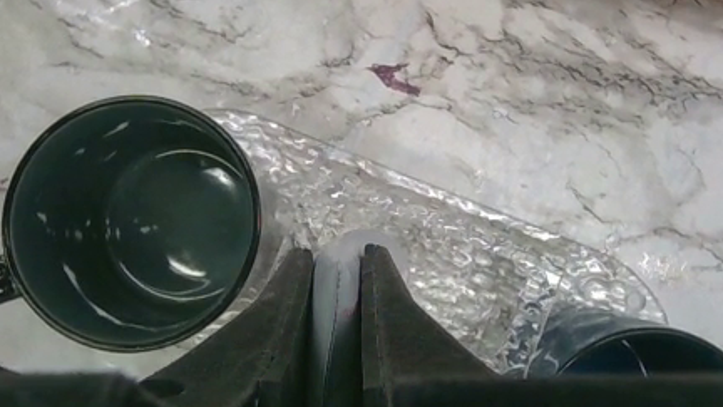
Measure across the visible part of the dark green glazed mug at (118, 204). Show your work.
True span ≈ 8.8 cm
Edges: (83, 343), (145, 98)
Span in the image = √((145 - 83)² + (343 - 98)²) = 253 px
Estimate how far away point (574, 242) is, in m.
0.328
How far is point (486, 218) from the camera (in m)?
0.326
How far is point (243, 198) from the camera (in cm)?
30.3
